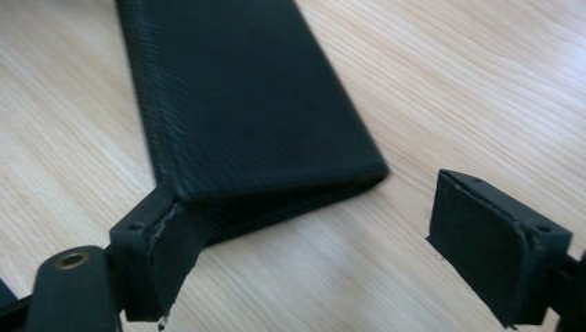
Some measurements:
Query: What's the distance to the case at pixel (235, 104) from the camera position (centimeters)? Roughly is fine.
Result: 12
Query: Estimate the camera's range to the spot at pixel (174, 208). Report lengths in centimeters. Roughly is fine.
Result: 7
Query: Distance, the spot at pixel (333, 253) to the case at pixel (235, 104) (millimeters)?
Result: 74
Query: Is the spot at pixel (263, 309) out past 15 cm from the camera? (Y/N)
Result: N
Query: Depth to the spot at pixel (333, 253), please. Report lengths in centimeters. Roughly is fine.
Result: 13
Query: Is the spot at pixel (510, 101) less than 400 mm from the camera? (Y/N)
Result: Y
